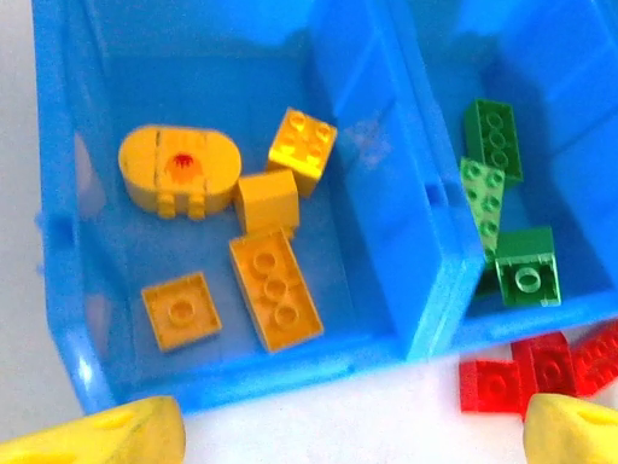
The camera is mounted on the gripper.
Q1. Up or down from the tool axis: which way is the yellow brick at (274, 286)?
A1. Move the gripper down.

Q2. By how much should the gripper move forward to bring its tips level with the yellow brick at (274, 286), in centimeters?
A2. Around 15.3 cm to go.

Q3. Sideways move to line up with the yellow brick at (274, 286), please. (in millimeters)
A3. It comes to 41 mm left.

